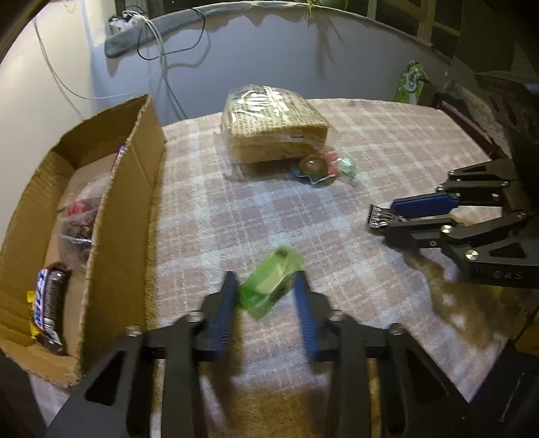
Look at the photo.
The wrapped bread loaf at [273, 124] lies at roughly 14 cm from the camera.
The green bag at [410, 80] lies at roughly 56 cm from the camera.
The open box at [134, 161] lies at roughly 12 cm from the camera.
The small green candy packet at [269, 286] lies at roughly 12 cm from the camera.
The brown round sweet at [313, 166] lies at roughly 16 cm from the camera.
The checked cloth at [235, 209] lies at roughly 16 cm from the camera.
